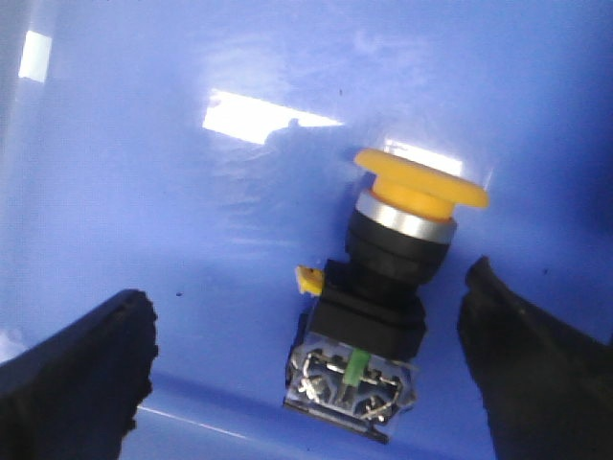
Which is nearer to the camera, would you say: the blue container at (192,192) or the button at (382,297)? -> button
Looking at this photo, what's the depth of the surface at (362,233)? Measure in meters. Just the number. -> 0.133
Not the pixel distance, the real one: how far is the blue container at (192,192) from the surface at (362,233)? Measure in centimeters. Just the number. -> 6.2
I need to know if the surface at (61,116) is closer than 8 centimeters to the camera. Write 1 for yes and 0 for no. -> 0
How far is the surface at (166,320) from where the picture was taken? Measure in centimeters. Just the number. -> 16.7
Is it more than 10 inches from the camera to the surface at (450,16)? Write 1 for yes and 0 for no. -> 0
